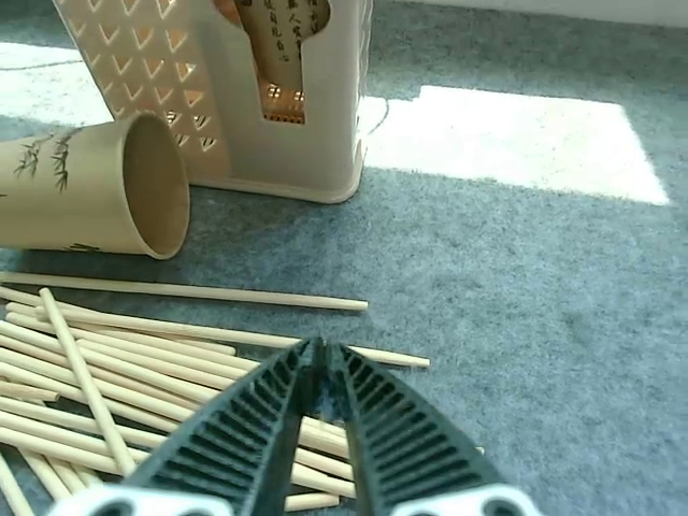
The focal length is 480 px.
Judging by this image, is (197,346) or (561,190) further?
(561,190)

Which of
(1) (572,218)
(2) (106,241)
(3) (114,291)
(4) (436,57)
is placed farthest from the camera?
(4) (436,57)

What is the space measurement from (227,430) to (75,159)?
0.18m

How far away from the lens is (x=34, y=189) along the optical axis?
0.717 feet

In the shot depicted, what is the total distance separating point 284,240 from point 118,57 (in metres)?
0.12

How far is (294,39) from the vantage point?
21.2 cm

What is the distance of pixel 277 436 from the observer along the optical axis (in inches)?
3.74

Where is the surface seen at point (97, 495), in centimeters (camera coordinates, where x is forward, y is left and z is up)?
(7.1, 3.8, -3.5)

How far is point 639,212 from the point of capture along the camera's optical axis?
299 millimetres

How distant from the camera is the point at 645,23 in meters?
0.43

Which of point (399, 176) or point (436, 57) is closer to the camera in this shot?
point (399, 176)

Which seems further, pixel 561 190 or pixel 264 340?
pixel 561 190

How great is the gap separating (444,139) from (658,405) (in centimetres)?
19.9

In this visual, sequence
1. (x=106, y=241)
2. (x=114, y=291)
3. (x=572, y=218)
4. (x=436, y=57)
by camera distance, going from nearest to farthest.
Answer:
(x=106, y=241) → (x=114, y=291) → (x=572, y=218) → (x=436, y=57)

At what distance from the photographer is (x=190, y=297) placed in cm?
25.1

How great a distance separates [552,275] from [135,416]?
220mm

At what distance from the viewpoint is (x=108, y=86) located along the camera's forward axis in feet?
0.80

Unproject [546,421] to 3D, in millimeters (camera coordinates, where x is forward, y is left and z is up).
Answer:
(224, -87, -75)

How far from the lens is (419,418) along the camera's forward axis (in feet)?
0.32

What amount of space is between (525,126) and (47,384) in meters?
0.32

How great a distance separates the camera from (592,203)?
302mm

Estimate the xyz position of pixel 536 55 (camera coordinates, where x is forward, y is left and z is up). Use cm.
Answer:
(39.1, -14.5, 16.3)

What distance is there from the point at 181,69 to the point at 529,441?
235 millimetres
